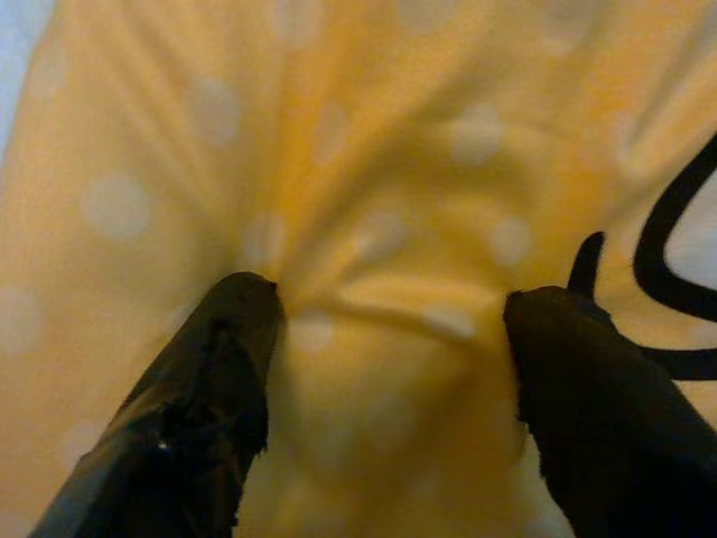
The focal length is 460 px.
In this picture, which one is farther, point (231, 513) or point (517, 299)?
point (517, 299)

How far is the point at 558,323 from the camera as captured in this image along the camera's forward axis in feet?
0.275

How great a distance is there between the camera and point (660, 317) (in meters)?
0.102

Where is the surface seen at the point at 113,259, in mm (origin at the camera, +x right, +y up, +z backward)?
(-45, 1, -84)

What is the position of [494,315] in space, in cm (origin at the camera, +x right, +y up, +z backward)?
(3.0, -1.1, -9.9)

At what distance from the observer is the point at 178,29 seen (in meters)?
0.082

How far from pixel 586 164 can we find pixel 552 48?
24mm

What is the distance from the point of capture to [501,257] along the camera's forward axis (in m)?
0.098

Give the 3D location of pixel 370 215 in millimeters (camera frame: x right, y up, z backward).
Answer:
(2, 10, -93)

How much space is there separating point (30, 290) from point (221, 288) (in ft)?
0.110

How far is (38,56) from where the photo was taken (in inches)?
3.26

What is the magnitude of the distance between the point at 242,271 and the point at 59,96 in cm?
4.6

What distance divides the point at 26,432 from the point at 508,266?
0.099 metres

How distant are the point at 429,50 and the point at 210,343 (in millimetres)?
64

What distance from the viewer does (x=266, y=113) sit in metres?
0.087

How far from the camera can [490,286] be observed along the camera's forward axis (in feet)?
0.325

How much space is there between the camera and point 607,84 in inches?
3.58

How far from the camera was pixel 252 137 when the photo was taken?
8.8 centimetres

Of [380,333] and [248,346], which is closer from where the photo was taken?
[248,346]

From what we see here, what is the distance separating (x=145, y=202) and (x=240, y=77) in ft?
0.096

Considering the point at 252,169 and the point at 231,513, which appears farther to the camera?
the point at 252,169
